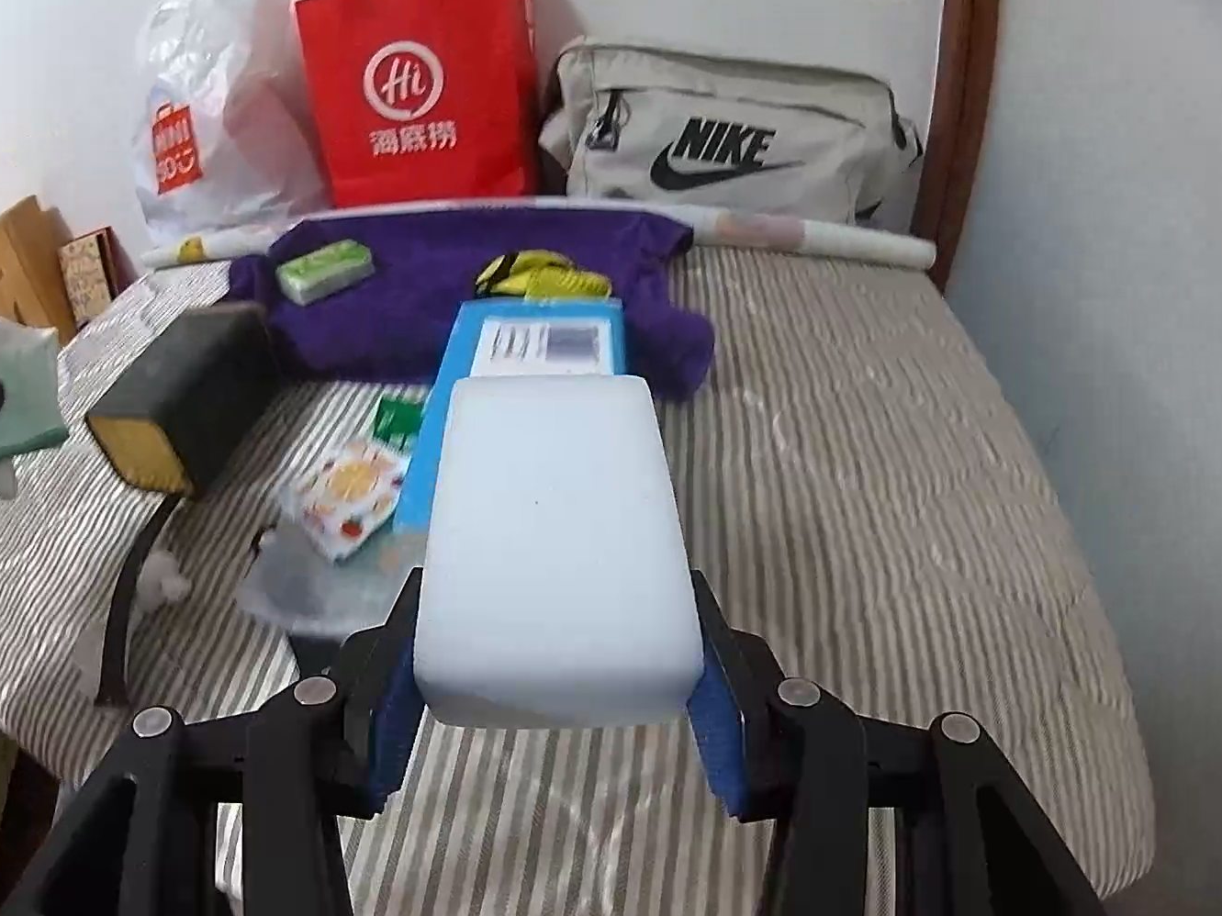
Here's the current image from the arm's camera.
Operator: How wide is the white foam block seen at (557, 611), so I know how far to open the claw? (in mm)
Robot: 49mm.
